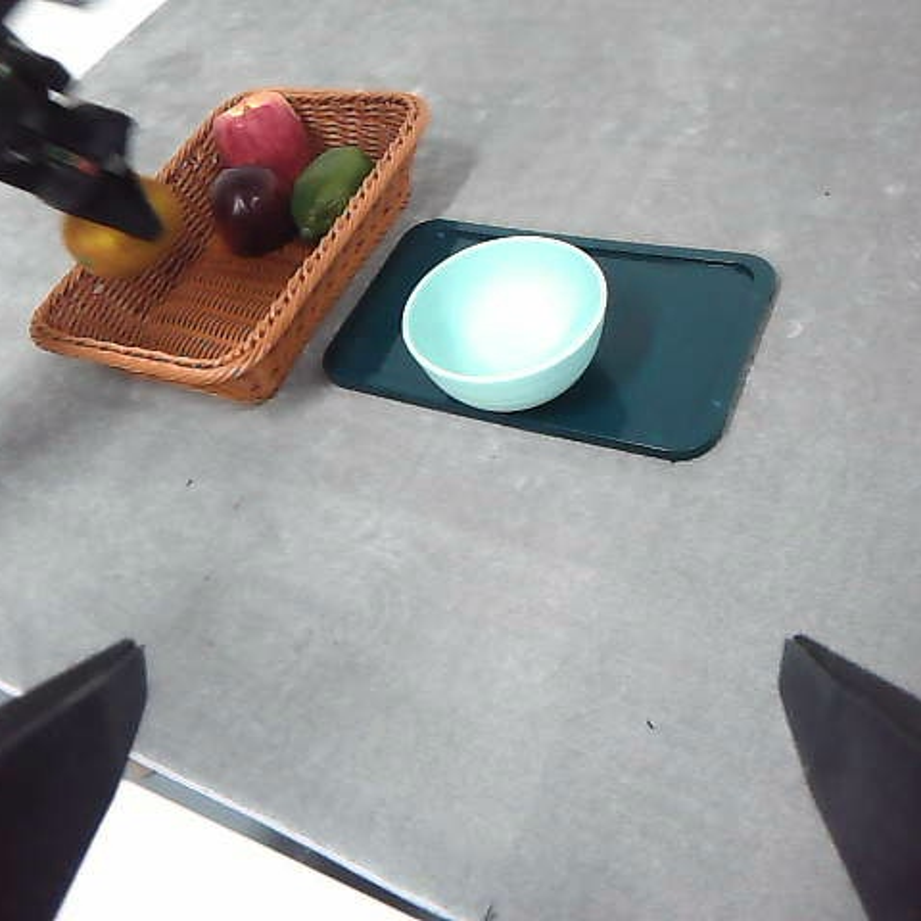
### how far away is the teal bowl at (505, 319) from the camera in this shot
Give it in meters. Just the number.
0.553

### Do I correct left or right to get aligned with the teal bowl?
right

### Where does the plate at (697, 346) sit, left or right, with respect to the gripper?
right

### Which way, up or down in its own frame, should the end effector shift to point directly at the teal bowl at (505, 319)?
down

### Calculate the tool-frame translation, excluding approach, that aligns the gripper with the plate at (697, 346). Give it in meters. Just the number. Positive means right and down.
[0.142, 0.054]

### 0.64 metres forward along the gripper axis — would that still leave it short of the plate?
No

